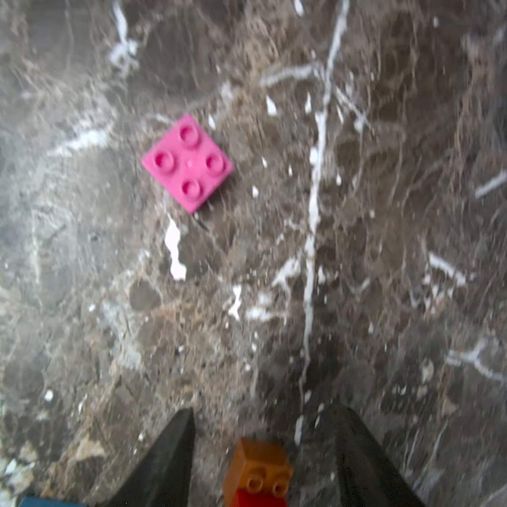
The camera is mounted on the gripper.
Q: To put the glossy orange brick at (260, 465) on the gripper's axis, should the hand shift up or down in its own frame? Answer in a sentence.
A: Shift down.
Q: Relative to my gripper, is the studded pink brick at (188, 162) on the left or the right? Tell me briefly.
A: Left, judging by the image.
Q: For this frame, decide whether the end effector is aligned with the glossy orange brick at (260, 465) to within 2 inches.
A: No
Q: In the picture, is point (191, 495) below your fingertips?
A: Yes.
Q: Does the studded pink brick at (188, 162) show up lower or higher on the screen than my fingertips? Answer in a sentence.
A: In the image, the studded pink brick at (188, 162) appears higher than the fingertips.
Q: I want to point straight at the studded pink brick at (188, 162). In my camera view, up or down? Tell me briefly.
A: Up.
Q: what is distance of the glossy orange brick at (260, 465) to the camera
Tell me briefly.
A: 6.4 inches.
